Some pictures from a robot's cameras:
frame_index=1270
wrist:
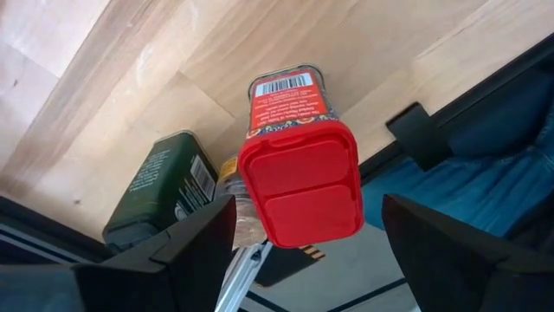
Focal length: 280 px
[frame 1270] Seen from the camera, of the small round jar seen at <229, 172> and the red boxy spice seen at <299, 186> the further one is the small round jar.
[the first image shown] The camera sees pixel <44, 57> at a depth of 162 millimeters.
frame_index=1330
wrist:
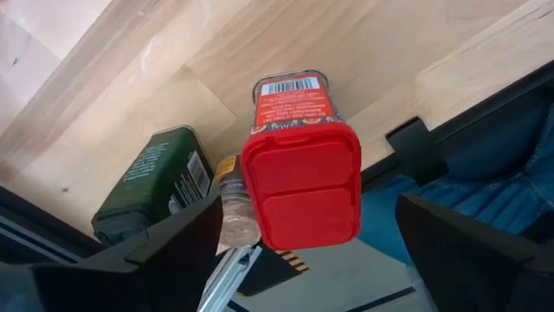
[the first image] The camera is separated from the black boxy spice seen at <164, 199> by 144 millimeters.
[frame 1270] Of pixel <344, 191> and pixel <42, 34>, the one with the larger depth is pixel <42, 34>.
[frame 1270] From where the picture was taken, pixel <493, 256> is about 60 millimeters away.
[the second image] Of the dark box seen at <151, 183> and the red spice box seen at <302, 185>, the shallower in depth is the red spice box.
